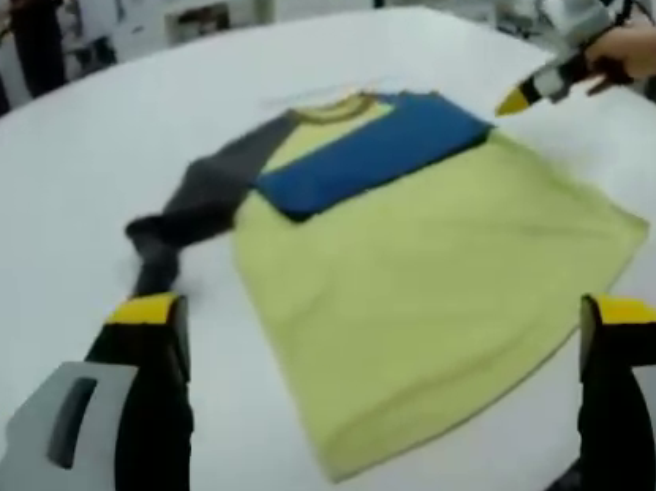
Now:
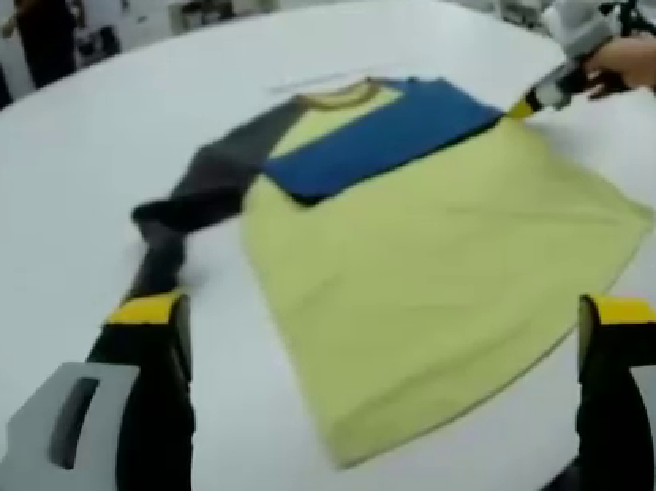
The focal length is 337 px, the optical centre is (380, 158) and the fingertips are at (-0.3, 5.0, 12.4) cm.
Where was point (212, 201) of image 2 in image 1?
[205, 217]
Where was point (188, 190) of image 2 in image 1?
[181, 205]
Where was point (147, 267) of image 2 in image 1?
[141, 282]
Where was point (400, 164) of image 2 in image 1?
[393, 179]
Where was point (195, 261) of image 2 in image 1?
[188, 276]
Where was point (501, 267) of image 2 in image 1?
[494, 281]
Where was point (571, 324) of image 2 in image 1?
[569, 330]
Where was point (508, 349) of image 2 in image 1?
[501, 362]
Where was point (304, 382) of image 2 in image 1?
[297, 396]
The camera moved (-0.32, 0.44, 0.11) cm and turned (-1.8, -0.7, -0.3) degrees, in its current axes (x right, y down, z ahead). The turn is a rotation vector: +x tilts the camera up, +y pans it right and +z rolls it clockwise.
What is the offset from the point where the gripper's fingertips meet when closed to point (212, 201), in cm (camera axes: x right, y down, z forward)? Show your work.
Same point in image 1: (205, 217)
Lens distortion: too large to triangulate
Depth: about 29.3 cm
Right of the camera: about -16.1 cm
Down from the camera: about 4.1 cm
From the fingertips = (right, down, depth) - fingertips = (-16.1, 4.1, 29.3) - (-0.3, 5.0, 12.4) = (-15.8, -0.9, 16.9) cm
Between the fingers? no
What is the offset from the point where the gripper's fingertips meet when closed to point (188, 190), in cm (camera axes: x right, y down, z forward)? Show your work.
Same point in image 1: (181, 205)
Lens distortion: too large to triangulate
Depth: about 29.8 cm
Right of the camera: about -19.2 cm
Down from the camera: about 3.2 cm
From the fingertips = (right, down, depth) - fingertips = (-19.2, 3.2, 29.8) - (-0.3, 5.0, 12.4) = (-18.9, -1.8, 17.4) cm
Between the fingers? no
